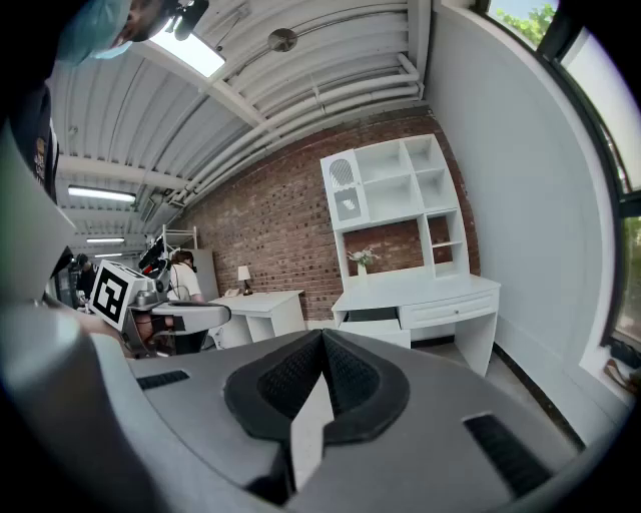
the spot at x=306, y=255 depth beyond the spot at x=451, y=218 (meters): 0.7
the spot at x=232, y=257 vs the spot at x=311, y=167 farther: spot at x=232, y=257
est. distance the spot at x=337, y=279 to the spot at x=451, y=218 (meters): 1.2
